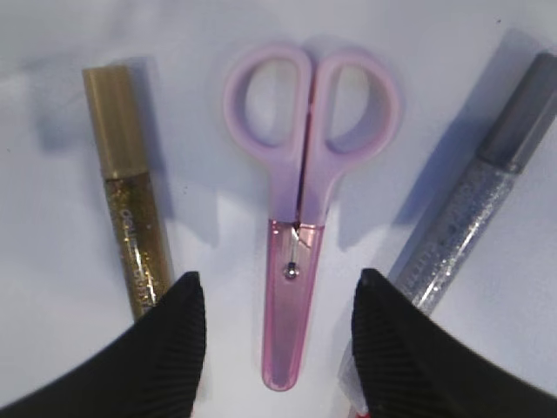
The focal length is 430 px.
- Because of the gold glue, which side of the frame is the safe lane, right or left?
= right
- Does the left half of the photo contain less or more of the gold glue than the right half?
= more
